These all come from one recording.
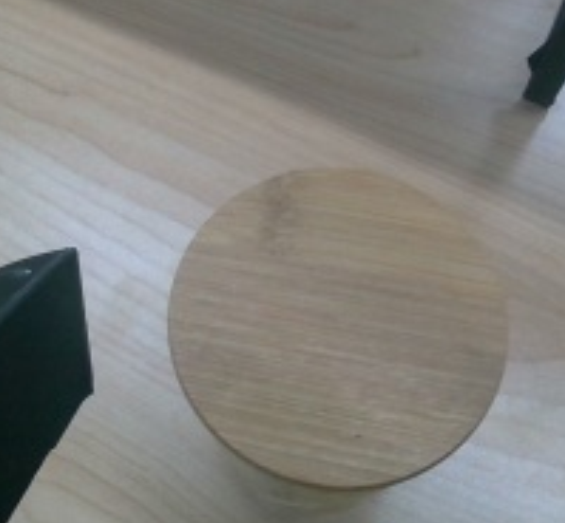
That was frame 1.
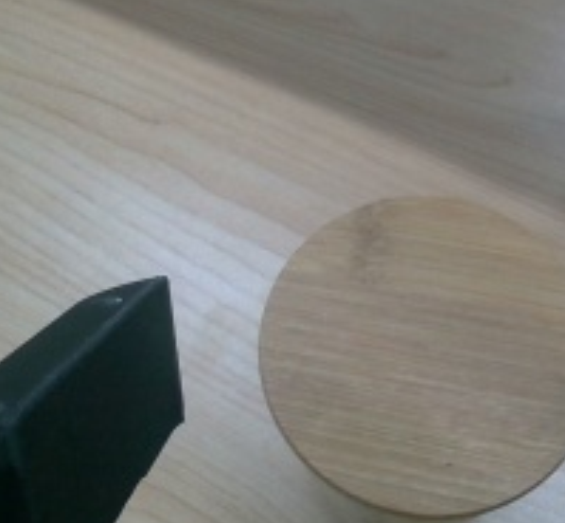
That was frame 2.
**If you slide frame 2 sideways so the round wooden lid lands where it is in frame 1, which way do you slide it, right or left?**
left

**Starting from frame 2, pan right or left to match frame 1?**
right

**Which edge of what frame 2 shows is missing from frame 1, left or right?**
left

